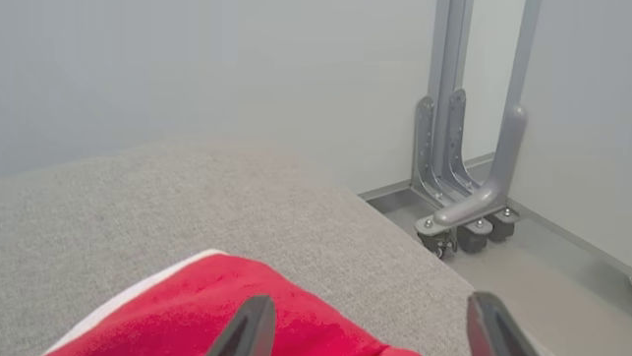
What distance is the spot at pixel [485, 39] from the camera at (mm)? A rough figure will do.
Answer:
840 millimetres from the camera.
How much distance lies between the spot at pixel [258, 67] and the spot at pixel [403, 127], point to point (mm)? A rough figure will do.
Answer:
The distance is about 298 millimetres.
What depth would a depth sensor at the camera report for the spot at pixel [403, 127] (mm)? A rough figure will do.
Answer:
Somewhere near 904 millimetres.
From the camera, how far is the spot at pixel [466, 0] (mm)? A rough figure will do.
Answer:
Maybe 812 millimetres.
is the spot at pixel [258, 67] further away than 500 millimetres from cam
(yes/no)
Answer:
Yes
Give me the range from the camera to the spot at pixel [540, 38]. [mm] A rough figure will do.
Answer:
Roughly 710 millimetres from the viewpoint.
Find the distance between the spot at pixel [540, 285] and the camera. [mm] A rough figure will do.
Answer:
It's 716 millimetres away.
